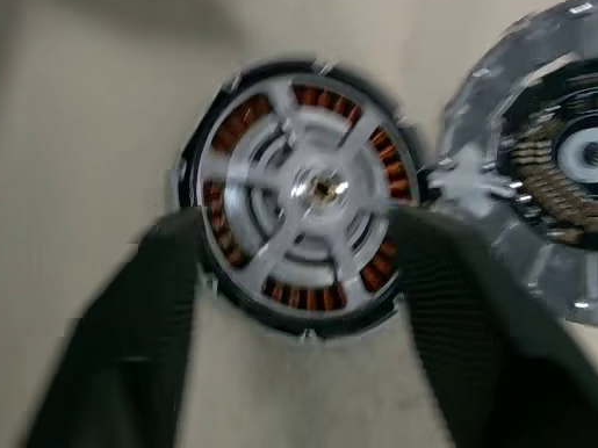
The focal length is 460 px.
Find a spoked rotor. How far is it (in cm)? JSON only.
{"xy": [309, 189], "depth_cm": 14.9}
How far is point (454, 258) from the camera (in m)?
0.073
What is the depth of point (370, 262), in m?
0.146
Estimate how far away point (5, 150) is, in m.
0.156
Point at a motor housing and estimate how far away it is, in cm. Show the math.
Pixel: (227, 141)
Edge pixels: (267, 325), (324, 66)
Apparent span = √((324 - 267)² + (325 - 66)²) = 265 px
Physical span ≈ 8.6 cm
Depth = focal length × physical span / apparent span = 460 × 8.6 / 265 = 14.9 cm
